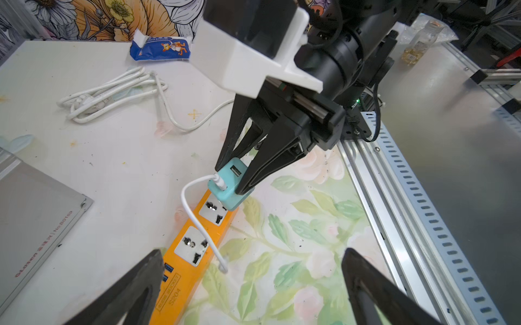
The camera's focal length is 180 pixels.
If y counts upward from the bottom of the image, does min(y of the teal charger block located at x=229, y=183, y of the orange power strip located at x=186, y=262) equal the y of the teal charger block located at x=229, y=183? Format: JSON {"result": "no"}
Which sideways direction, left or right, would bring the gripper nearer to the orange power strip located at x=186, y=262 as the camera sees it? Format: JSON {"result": "left"}
